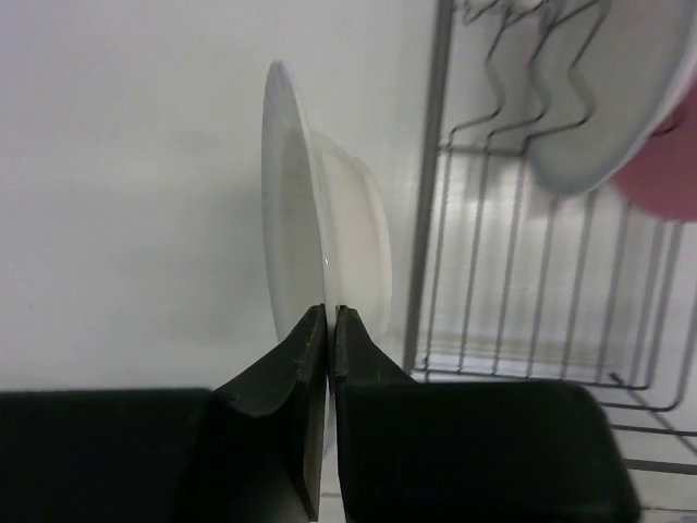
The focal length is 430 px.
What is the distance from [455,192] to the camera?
375mm

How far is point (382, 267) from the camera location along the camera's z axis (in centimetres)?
17.1

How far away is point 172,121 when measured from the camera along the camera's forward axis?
0.372 metres

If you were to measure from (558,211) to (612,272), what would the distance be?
0.251ft

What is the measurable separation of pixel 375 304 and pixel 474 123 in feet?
0.868

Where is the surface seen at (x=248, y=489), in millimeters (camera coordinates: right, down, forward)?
(-13, 28, 52)

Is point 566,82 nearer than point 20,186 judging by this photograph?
Yes

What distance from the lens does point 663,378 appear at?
39.7 cm

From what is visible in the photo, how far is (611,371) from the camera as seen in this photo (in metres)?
0.396

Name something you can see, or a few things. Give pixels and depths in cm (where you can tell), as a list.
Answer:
- translucent whitish plate (296,218)
- dish rack (432,163): 37.2 cm

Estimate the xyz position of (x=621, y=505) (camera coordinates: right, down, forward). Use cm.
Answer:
(1.8, 1.7, 2.9)

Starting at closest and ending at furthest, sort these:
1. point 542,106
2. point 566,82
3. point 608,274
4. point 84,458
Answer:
point 84,458 → point 566,82 → point 542,106 → point 608,274

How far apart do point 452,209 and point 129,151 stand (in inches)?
11.46

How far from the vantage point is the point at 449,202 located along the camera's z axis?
0.376 metres

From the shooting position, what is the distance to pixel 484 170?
0.372 meters

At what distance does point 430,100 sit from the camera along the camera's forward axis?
0.366m

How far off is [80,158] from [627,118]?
42.3 centimetres

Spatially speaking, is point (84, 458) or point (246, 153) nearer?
point (84, 458)
